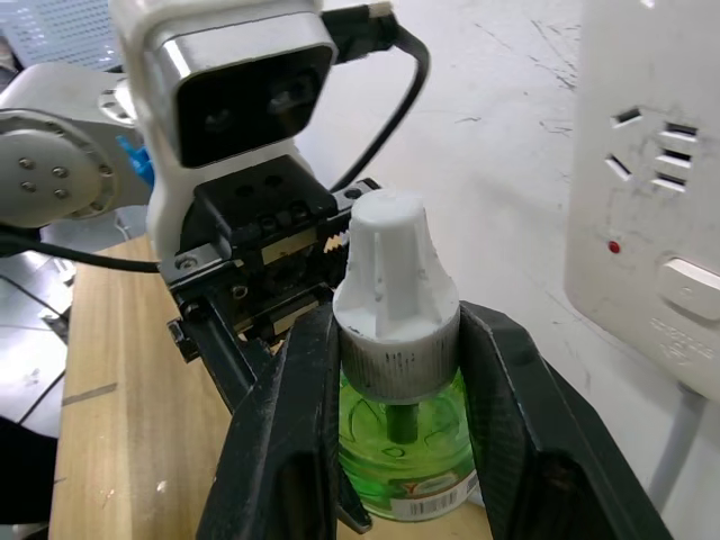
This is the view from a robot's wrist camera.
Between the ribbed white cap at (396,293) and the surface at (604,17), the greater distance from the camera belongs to the surface at (604,17).
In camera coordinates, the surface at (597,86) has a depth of 12 centimeters.
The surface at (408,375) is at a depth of 9 centimeters.
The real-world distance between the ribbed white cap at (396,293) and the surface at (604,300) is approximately 10 centimeters.
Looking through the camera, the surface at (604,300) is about 15 centimeters away.
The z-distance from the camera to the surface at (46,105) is 17 centimeters.
